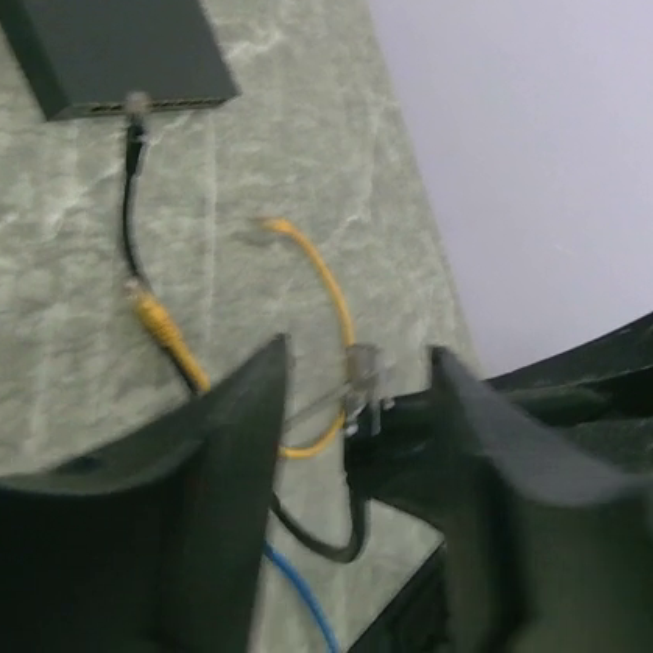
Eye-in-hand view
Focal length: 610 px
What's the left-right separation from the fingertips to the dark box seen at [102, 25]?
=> left 16.5cm
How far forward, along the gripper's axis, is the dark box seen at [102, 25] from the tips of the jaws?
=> roughly 26.4cm
